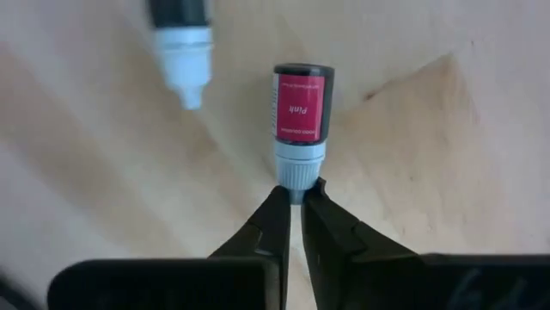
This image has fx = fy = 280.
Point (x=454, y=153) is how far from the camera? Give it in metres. It's 0.108 m away.
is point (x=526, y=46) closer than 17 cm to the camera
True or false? true
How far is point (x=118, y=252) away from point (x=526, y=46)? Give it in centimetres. 18.7 cm or so.
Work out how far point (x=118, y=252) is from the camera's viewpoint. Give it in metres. The depth is 0.135 m.
